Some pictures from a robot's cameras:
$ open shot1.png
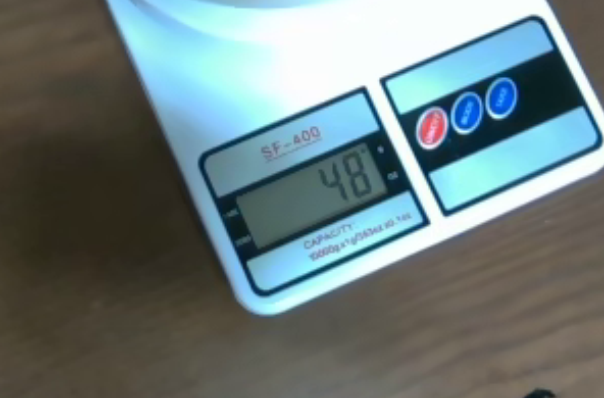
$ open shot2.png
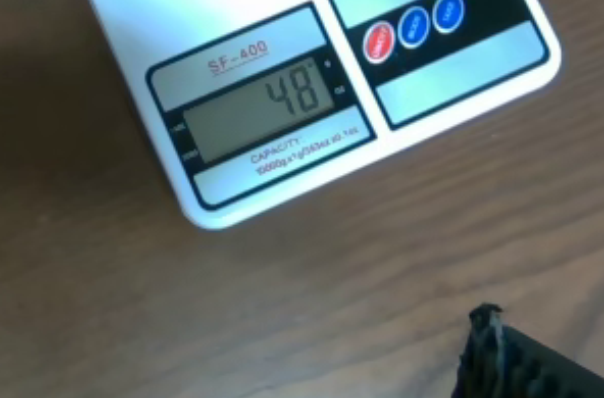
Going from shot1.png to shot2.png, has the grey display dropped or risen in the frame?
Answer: risen
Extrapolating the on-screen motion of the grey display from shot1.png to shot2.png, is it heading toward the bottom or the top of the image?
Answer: the top
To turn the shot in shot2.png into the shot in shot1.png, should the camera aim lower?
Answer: no
